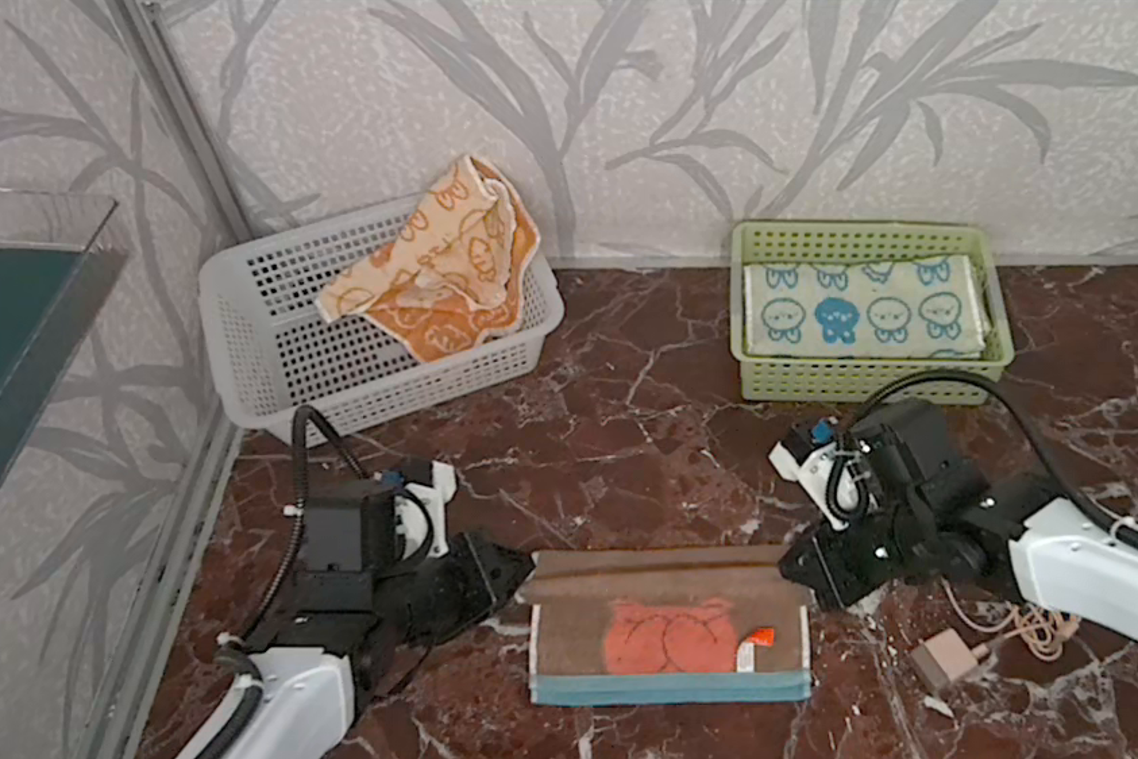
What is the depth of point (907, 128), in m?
1.15
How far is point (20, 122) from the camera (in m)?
0.86
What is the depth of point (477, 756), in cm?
86.7
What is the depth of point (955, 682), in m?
0.90
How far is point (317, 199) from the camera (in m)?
1.22
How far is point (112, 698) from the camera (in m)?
0.95
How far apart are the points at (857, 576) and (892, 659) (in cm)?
17.7
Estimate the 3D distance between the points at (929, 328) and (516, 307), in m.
0.47
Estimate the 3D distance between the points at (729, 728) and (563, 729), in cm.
14.8
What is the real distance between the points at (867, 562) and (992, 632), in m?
0.24
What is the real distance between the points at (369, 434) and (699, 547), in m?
0.38
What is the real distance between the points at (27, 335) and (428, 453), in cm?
44.5
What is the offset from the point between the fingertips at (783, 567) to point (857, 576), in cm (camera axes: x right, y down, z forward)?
5.0, -1.4, -9.5
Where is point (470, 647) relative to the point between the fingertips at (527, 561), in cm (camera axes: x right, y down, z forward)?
-6.2, 9.2, 5.1
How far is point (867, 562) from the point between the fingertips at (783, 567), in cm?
12.5
